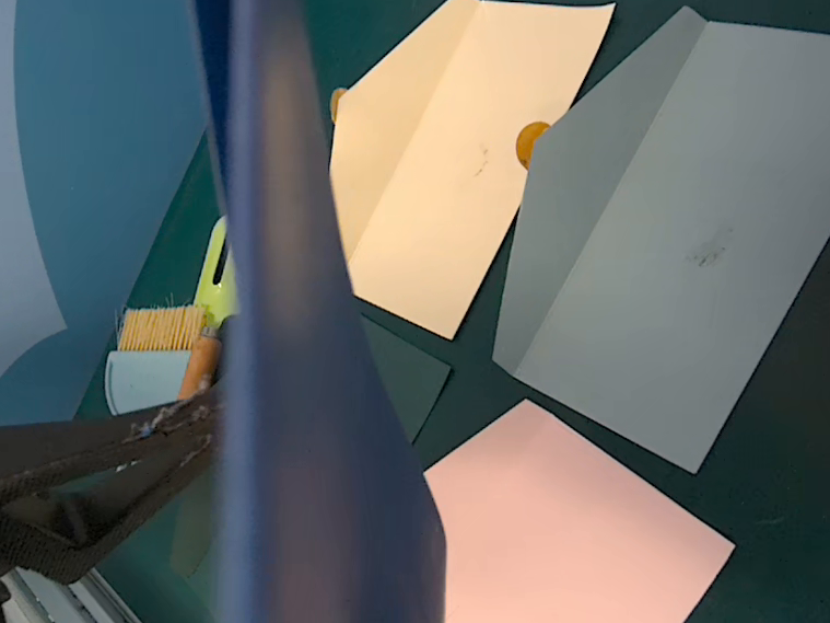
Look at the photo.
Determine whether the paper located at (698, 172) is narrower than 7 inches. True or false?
true
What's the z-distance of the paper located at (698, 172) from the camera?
Around 15.9 inches.
